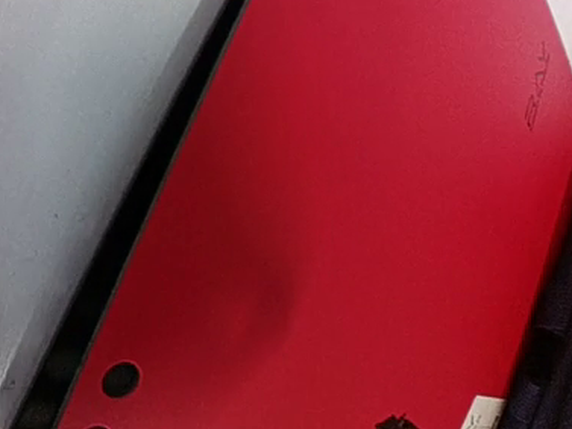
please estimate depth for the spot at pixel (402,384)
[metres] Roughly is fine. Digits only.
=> 0.19
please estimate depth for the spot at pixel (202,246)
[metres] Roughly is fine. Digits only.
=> 0.11
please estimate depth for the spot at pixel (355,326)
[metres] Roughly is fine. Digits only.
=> 0.15
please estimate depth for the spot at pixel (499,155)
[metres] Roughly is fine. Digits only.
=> 0.20
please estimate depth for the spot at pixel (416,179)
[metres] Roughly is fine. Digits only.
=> 0.16
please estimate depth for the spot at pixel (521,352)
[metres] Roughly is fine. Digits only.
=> 0.29
